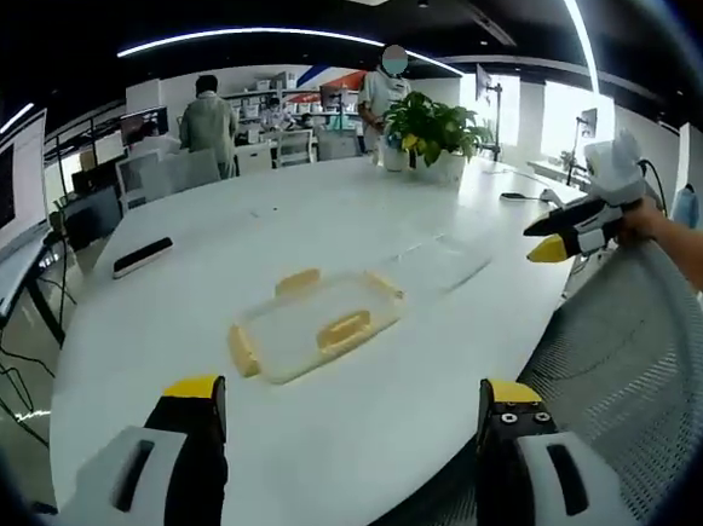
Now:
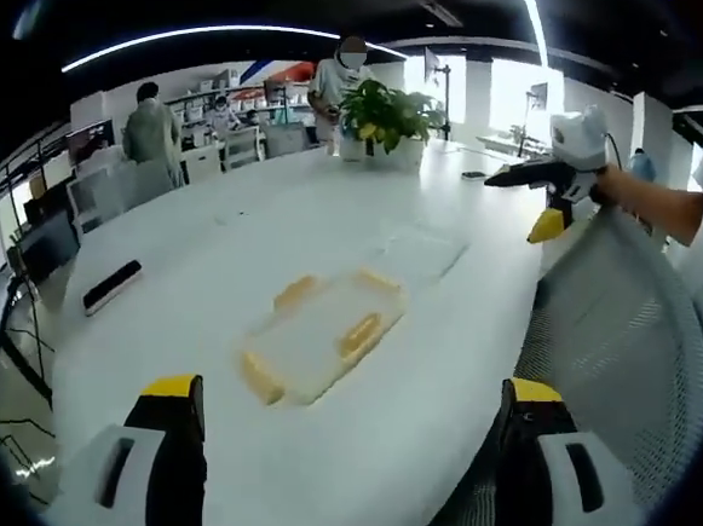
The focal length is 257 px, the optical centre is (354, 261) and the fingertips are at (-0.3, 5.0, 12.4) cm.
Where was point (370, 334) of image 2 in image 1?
[356, 331]
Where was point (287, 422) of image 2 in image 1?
[255, 397]
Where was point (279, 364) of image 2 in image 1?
[261, 344]
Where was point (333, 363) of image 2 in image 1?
[311, 351]
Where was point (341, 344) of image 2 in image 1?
[322, 334]
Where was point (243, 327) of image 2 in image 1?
[244, 308]
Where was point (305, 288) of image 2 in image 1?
[310, 281]
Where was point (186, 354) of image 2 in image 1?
[190, 325]
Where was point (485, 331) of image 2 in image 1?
[484, 349]
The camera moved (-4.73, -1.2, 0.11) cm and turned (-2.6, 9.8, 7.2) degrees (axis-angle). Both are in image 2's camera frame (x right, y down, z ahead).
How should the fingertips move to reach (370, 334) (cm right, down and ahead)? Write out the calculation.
Match in image 1: (356, 331)
Lens distortion: small
Corrected for the turn = (356, 331) rotated by (2.6, -9.8, -7.2) degrees = (320, 321)
Disparity in x = 320 - 370 = -50 px
Pixels from centre = 320 - 354 = -34 px
Depth = (focal length * move right - pixels from centre * move ahead) / disparity = (257 * (-4.73) - (-34) * 0.11) / (-50) = (-1215.61 - (-3.74)) / (-50) = -1211.87 / (-50) = 24.2 cm
Right of the camera ≈ 1.6 cm
Down from the camera ≈ 7.1 cm
Offset = (right, down, depth) - fingertips = (1.6, 7.1, 24.2) - (-0.3, 5.0, 12.4) = (1.9, 2.1, 11.8) cm
If I closed now, would that point be between the fingertips? no
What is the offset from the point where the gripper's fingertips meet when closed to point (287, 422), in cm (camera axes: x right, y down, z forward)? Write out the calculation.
Match in image 1: (255, 397)
Lens distortion: large, but it has little effect on this depth
Corrected for the turn = (255, 397) rotated by (2.6, -9.8, -7.2) degrees = (223, 407)
Disparity in x = 223 - 287 = -64 px
Pixels from centre = 223 - 354 = -131 px
Depth = (focal length * move right - pixels from centre * move ahead) / disparity = (257 * (-4.73) - (-131) * 0.11) / (-64) = (-1215.61 - (-14.41)) / (-64) = -1201.2 / (-64) = 18.8 cm
Right of the camera ≈ -5.9 cm
Down from the camera ≈ 14.2 cm
Offset = (right, down, depth) - fingertips = (-5.9, 14.2, 18.8) - (-0.3, 5.0, 12.4) = (-5.6, 9.2, 6.4) cm
If I closed now, would that point be between the fingertips? no
